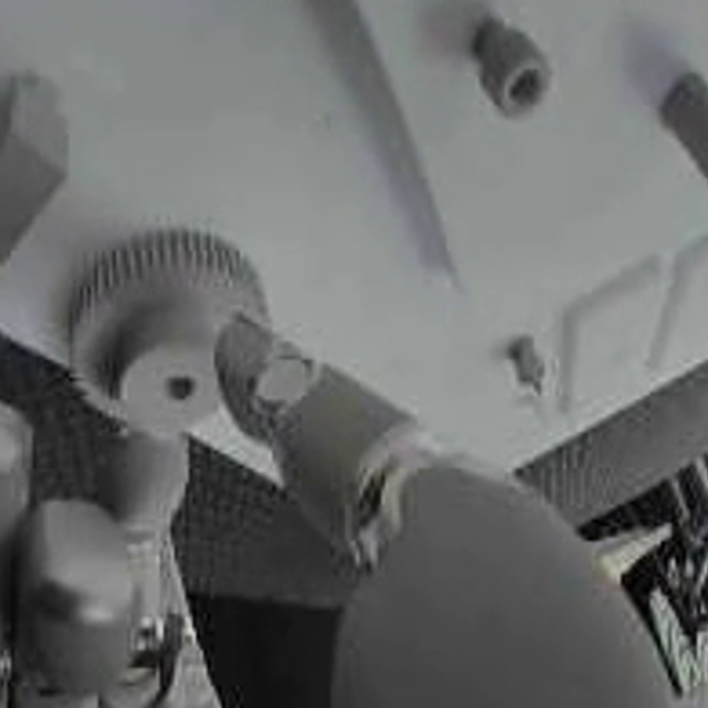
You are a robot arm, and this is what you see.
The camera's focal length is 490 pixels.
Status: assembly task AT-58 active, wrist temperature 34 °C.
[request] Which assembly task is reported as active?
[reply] The active assembly task is AT-58.
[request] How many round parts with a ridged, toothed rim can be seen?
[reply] There is one round part with a toothed rim.
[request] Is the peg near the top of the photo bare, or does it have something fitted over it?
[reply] The peg is bare, with nothing fitted over it.
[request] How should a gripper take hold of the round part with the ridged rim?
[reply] Grip it gently but firmly on opposite sides and keep it level, so the teeth aren't damaged.
[request] Please report the distance between the lens and the small gear at pixel (161, 314). Tell me briefly.
[reply] Looks like 11.9 cm.
